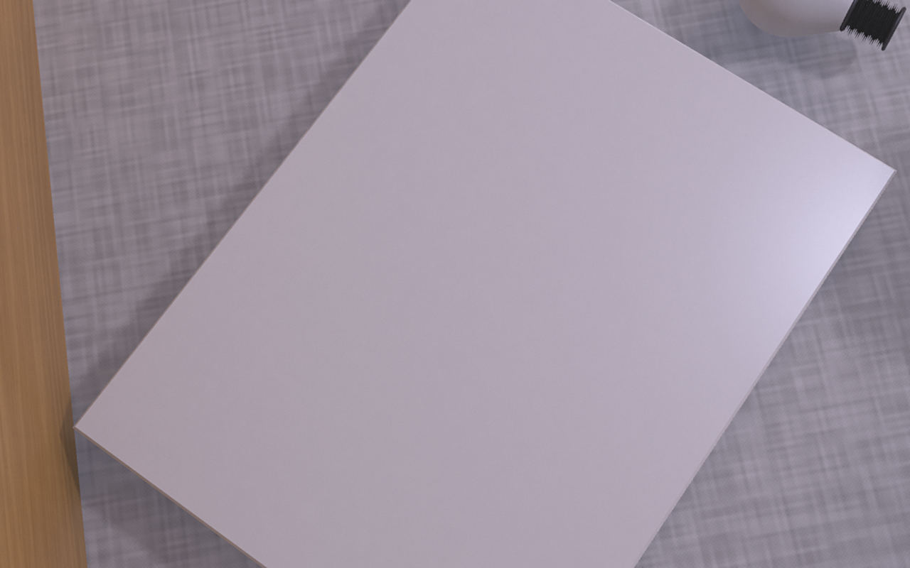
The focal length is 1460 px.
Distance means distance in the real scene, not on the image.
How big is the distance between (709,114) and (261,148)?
157 mm

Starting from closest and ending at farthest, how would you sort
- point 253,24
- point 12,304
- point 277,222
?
point 12,304, point 277,222, point 253,24

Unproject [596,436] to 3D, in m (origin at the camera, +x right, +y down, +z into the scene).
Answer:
(0.044, 0.048, 0.459)

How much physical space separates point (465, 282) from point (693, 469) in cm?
9.4

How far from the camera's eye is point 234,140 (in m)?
0.523

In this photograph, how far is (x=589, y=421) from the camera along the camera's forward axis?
46.1 centimetres

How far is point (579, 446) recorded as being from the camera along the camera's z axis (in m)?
0.459

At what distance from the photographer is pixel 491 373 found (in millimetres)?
467

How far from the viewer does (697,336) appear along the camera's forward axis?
1.535 feet

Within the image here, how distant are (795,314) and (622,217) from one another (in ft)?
0.209

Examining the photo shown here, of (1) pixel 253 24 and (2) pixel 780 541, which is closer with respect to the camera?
(2) pixel 780 541

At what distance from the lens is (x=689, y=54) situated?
498 mm

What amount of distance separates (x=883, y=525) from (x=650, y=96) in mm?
160

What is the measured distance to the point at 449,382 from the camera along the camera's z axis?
1.531 ft

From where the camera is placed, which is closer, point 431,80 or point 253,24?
point 431,80

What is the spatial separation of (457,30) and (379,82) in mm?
33

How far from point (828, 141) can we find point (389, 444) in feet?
0.579

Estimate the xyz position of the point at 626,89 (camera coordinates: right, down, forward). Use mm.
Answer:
(58, -66, 495)

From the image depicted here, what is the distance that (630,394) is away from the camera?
46.3 centimetres

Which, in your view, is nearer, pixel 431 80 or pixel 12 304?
pixel 12 304

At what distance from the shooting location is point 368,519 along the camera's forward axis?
45.5 centimetres

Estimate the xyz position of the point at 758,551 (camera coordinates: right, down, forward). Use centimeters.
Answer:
(9.8, 8.6, 47.0)

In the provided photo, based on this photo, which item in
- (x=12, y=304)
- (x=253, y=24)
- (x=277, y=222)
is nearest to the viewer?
(x=12, y=304)
